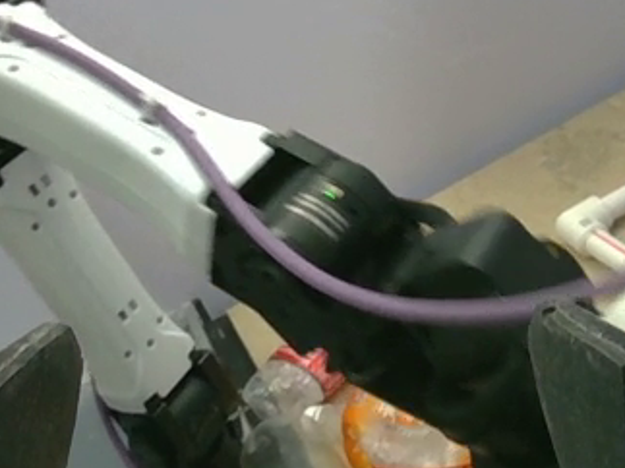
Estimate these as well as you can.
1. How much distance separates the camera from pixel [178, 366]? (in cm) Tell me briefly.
From where the picture was taken, pixel [178, 366] is about 59.2 cm away.
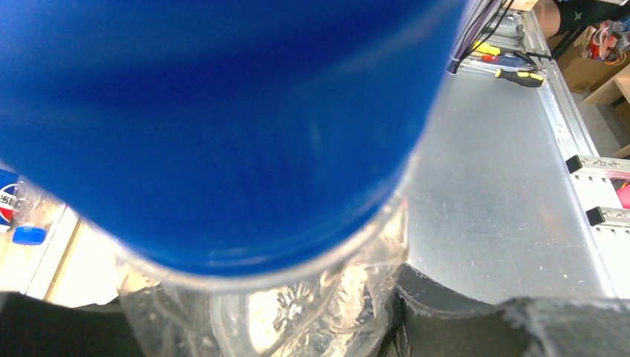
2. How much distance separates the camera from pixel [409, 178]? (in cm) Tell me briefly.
From where the picture was taken, pixel [409, 178] is about 57.6 cm away.
